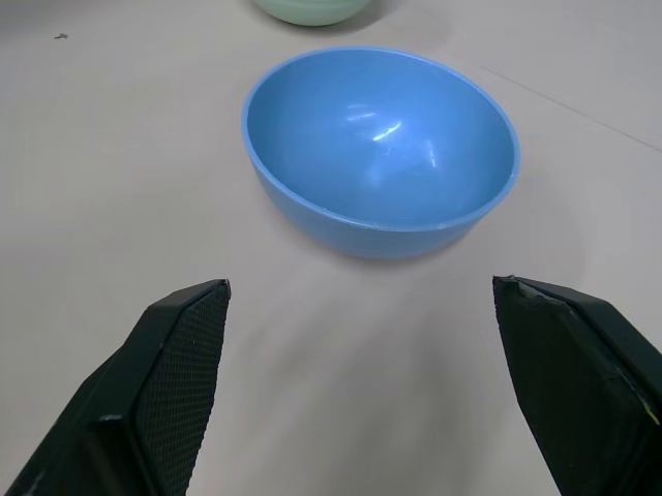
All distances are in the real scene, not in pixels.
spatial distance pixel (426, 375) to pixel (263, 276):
9cm
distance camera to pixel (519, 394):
9cm
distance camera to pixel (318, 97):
24cm
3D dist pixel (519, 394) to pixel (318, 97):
20cm
